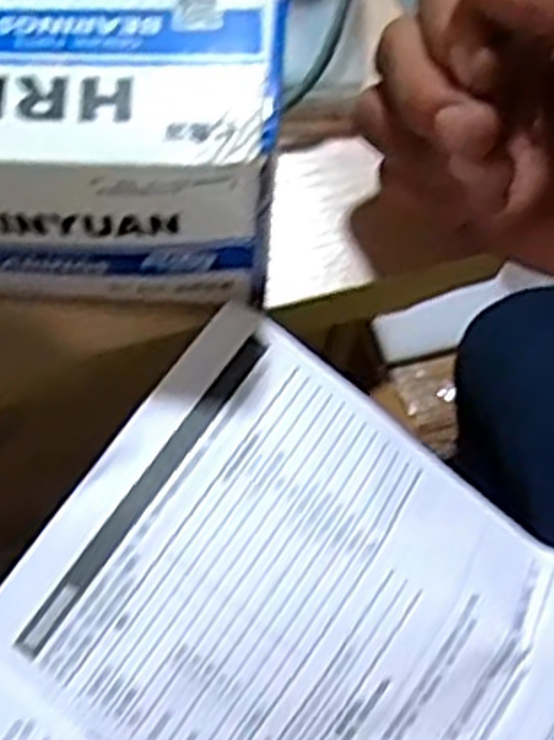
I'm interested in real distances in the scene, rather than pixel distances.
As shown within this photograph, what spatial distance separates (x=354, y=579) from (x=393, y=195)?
0.133 m

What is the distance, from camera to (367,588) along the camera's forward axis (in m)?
0.330

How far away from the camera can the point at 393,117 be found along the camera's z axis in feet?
1.113

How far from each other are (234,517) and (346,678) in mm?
59

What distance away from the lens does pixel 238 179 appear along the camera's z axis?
29.5 centimetres

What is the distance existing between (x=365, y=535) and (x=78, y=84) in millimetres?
166

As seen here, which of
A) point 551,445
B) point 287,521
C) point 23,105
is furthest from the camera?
point 551,445

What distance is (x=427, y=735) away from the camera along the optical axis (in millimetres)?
325

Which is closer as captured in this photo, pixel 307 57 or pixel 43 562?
pixel 43 562

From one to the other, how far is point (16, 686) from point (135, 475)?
7.0cm

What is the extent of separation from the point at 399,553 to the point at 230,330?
0.090m

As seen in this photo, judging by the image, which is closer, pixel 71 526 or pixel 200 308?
pixel 71 526

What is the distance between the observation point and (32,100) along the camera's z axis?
292 millimetres

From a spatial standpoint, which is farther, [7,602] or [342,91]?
[342,91]

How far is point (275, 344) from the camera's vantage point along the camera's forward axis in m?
0.353

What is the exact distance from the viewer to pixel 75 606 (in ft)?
1.026

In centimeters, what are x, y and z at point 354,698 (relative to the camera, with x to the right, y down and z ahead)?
(2.3, 9.9, 32.3)

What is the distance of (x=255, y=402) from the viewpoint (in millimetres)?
342

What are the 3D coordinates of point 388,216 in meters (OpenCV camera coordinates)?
(0.040, -0.055, 0.369)

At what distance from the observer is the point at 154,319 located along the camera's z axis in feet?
1.200

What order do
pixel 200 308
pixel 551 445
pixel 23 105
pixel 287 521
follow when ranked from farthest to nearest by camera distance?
pixel 551 445 > pixel 200 308 > pixel 287 521 > pixel 23 105

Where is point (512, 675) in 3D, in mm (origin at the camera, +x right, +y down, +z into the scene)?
(72, 94, 332)

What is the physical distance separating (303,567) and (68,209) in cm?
13.3
